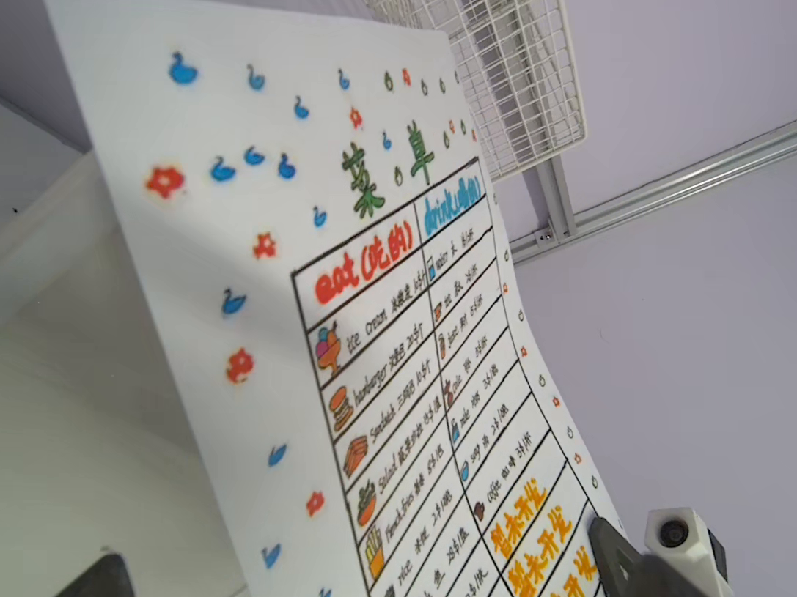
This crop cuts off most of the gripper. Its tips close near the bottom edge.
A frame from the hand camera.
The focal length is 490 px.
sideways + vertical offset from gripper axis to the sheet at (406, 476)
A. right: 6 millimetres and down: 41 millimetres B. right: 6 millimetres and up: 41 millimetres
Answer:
A. right: 6 millimetres and down: 41 millimetres
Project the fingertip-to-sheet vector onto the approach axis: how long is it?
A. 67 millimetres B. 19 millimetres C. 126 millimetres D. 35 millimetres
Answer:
A. 67 millimetres
